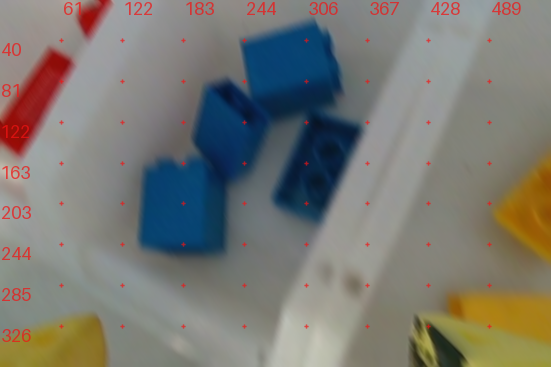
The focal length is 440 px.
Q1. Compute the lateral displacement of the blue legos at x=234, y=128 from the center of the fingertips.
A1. Left by 0.9 centimetres

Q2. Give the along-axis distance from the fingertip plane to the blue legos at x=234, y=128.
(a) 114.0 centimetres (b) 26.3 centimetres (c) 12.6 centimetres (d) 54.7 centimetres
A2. c

